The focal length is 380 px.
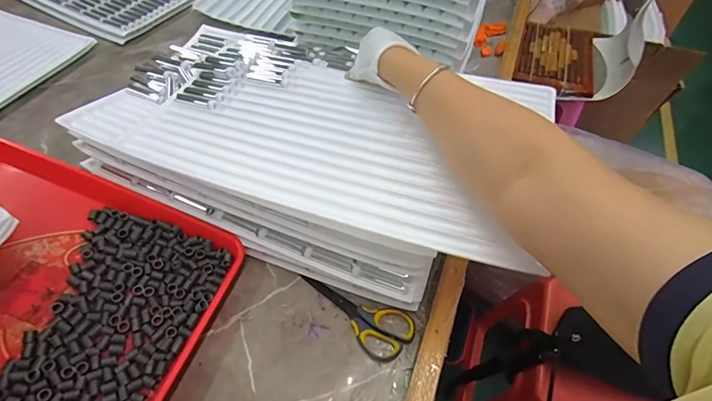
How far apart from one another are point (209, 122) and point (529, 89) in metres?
0.44

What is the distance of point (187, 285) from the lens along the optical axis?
47.6 centimetres

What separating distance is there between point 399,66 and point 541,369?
540 millimetres

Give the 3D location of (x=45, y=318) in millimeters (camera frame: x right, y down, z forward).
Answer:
(-349, 133, 425)

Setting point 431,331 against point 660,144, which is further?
point 660,144

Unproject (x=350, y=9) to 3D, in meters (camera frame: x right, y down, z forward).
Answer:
(-0.009, -0.317, 0.628)

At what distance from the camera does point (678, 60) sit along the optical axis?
1268mm

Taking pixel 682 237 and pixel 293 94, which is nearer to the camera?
pixel 682 237

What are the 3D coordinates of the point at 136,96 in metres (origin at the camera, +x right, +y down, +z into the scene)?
(-0.318, -0.150, 0.546)

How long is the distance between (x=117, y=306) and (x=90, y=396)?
0.09m

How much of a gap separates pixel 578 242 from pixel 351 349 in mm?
294

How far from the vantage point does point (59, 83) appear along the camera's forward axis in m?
0.76

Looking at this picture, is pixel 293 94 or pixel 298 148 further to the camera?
pixel 293 94

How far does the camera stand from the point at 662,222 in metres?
0.22

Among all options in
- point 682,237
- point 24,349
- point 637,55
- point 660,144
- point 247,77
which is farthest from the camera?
point 660,144

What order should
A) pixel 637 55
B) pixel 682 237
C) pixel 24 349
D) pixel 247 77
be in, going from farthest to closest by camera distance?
pixel 637 55 > pixel 247 77 > pixel 24 349 > pixel 682 237

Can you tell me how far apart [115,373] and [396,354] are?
12.22 inches

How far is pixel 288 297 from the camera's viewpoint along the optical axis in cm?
48.9

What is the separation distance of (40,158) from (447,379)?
985 mm

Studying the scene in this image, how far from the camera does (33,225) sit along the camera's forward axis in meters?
0.48

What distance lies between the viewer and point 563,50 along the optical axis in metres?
1.21

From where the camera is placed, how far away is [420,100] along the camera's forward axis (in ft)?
1.35

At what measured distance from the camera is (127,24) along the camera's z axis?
837 mm
